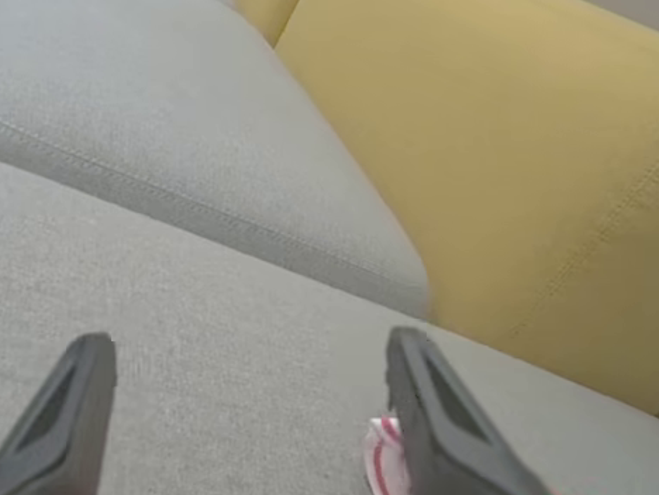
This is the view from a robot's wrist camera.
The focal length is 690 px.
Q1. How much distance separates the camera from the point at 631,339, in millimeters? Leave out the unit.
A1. 785

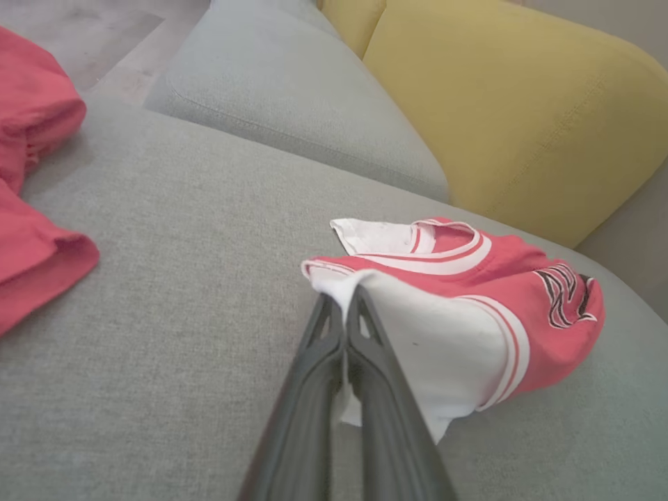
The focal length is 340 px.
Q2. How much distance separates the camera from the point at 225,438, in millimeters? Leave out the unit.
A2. 147

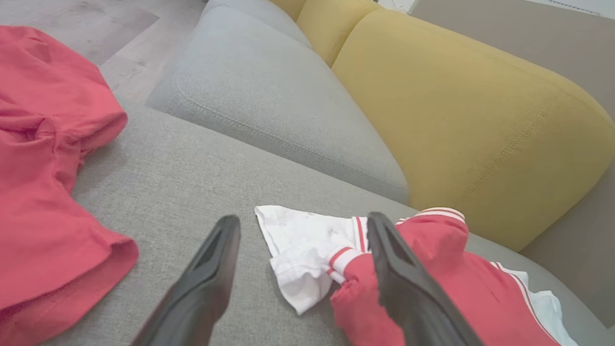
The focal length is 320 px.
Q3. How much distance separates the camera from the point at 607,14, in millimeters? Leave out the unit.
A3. 1113

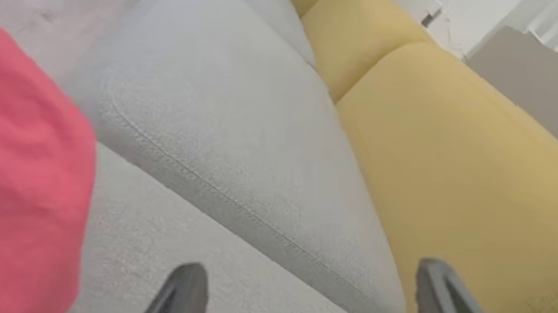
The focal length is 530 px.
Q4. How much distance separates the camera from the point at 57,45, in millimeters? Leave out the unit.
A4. 1403

